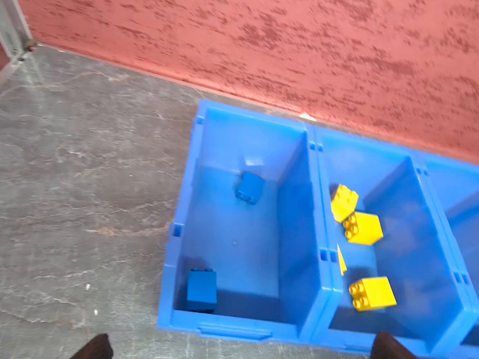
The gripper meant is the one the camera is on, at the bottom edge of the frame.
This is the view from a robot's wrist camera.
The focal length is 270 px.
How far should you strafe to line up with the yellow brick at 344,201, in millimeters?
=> The side offset from the fingertips to the yellow brick at 344,201 works out to 158 mm to the right.
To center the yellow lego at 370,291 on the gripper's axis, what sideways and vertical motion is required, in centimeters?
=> To line the gripper up with the yellow lego at 370,291 in its own frame, it should move 16.8 cm to the right and 16.3 cm down.
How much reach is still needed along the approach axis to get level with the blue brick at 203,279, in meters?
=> The blue brick at 203,279 lies ahead of the gripper tips, along the gripper axis, by 0.166 m.
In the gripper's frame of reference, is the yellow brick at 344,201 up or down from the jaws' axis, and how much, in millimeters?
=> In the end effector's frame, the vertical correction needed to align with the yellow brick at 344,201 is 94 mm down.
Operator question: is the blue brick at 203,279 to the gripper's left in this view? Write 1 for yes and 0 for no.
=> 1
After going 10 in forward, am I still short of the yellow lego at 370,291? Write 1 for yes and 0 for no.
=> 0
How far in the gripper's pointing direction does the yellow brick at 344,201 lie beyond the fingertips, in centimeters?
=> The forward offset of the yellow brick at 344,201 from the gripper's fingertips along the gripper's pointing direction is 28.6 cm.
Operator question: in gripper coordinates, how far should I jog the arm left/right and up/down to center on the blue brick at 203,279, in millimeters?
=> The sideways and vertical offset from the gripper's axis to the blue brick at 203,279 is 40 mm to the left and 123 mm down.
